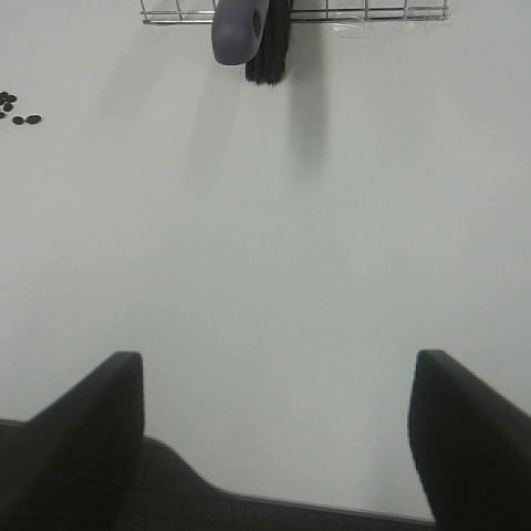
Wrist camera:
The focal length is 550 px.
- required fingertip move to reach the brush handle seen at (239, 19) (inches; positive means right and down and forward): [-1, -3, +10]
